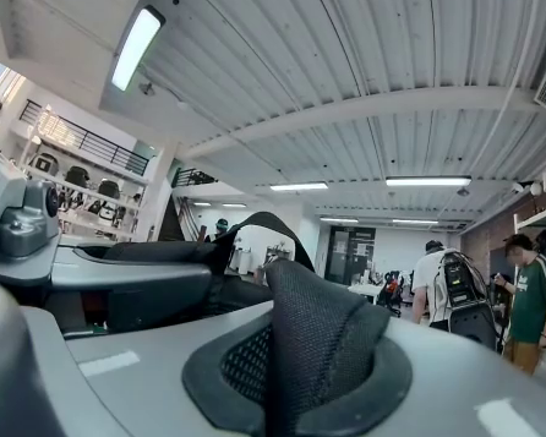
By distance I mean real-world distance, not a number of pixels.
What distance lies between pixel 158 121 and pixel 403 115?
151.55 inches

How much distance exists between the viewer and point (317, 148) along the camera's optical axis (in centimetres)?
280.7

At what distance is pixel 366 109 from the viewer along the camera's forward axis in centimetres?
154.0

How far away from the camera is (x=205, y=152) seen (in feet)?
10.99

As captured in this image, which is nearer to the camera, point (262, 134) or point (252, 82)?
point (252, 82)

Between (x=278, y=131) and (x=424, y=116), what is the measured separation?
1.81 metres

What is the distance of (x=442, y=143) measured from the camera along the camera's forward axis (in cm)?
173.5

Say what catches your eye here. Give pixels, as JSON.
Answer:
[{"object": "green shirt", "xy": [530, 299]}, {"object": "black mesh shoulder strap", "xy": [318, 322]}, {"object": "dark pack", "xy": [465, 299]}]

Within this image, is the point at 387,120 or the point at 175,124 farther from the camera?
the point at 175,124

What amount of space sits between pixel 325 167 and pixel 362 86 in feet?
6.40

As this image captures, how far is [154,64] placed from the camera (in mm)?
1634

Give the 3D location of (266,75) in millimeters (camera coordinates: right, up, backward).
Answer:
(-115, 1495, -1645)

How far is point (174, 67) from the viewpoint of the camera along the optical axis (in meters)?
1.69

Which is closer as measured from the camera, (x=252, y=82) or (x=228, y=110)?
(x=252, y=82)

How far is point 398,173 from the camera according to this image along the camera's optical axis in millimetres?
2812

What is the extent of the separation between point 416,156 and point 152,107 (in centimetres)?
424.5

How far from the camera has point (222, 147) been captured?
3048 mm

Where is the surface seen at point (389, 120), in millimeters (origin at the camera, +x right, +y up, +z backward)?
(1365, 1175, -1756)
